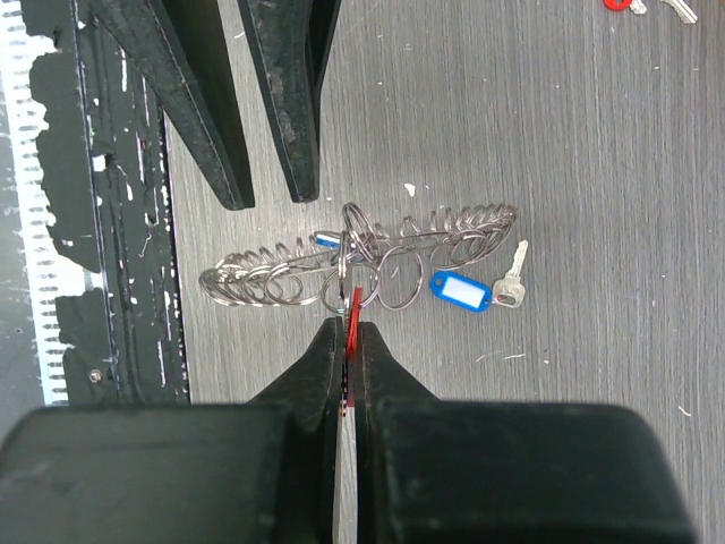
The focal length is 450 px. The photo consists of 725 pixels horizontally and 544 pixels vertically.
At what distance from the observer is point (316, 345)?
0.12m

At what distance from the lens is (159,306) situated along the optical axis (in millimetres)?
367

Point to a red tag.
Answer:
(354, 312)

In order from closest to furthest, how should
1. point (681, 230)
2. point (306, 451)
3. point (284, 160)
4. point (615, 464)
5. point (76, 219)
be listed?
1. point (615, 464)
2. point (306, 451)
3. point (284, 160)
4. point (681, 230)
5. point (76, 219)

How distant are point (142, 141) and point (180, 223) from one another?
0.239 feet

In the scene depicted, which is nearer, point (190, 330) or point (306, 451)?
point (306, 451)

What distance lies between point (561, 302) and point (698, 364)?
0.12m

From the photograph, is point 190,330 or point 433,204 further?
point 190,330

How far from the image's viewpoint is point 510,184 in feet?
1.11

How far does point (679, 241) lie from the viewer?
1.092 feet

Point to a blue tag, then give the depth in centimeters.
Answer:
[459, 291], 34.4 centimeters

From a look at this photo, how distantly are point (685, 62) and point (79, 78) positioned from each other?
1.520 ft

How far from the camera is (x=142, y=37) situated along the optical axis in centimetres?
8.0

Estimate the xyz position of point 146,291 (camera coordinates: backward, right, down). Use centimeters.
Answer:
(-36.7, -17.4, 1.2)

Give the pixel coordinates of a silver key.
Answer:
(512, 278)

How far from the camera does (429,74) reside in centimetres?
33.5

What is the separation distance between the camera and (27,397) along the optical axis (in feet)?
1.25

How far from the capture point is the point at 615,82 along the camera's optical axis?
0.33 m

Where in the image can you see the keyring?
(363, 266)

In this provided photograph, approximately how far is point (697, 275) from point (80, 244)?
48.9 cm

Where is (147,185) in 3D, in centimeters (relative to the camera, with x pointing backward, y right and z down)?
(-35.9, -16.9, -7.4)
